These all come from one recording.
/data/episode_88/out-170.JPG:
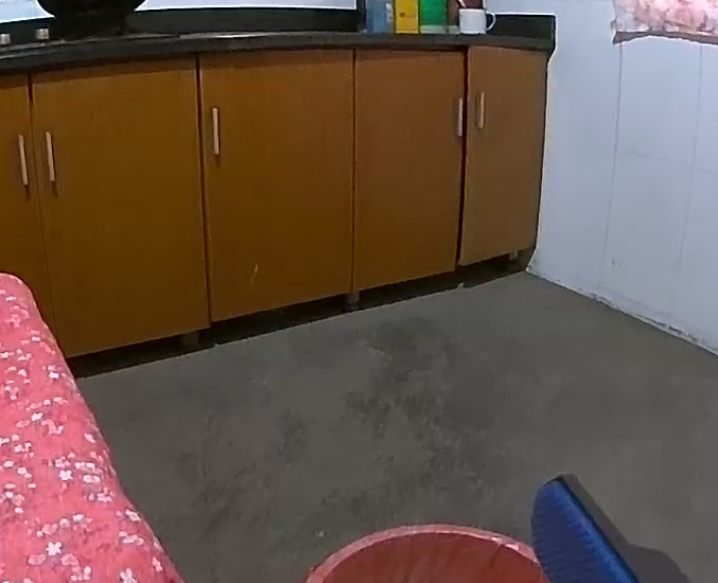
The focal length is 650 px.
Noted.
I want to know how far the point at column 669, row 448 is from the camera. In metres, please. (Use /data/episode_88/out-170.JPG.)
Around 1.24 metres.
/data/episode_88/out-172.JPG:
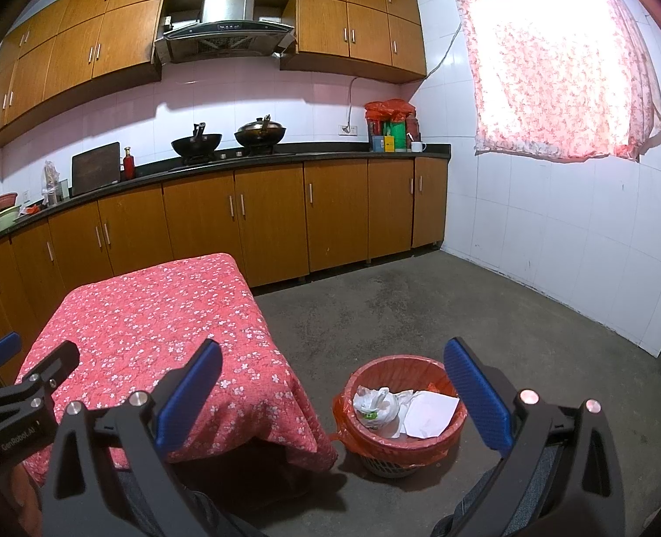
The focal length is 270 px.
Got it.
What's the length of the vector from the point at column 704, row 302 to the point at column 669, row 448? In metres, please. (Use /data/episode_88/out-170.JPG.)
Around 0.60 metres.
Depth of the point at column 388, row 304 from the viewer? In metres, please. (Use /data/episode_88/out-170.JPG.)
Around 1.90 metres.
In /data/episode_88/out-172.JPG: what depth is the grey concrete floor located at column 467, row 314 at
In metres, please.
Around 1.22 metres.
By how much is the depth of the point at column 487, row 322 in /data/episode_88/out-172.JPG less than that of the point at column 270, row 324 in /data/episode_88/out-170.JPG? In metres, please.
0.60 metres.
